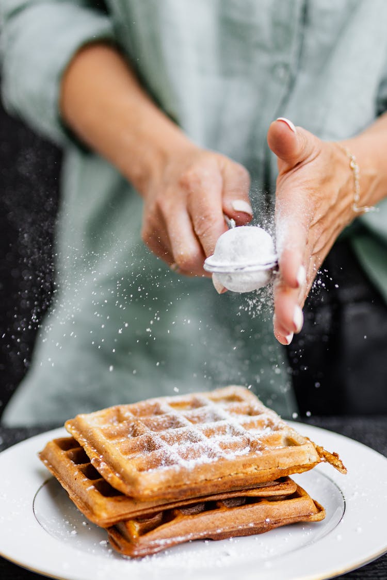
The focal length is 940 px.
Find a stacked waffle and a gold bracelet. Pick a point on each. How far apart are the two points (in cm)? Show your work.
Stacked waffle: at (186, 470), depth ≈ 58.3 cm
Gold bracelet: at (356, 182), depth ≈ 75.2 cm
Gap across the image ≈ 23.9 cm
Depth gap = 75.2 − 58.3 = 16.9 cm
Total distance = √(gap across the image² + depth gap²) = √(23.9² + 16.9²) = 29.3 cm
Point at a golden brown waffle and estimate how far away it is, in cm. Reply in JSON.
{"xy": [195, 444], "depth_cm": 61.9}
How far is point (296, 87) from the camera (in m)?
0.852
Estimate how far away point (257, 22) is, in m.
0.834
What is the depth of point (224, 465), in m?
0.591
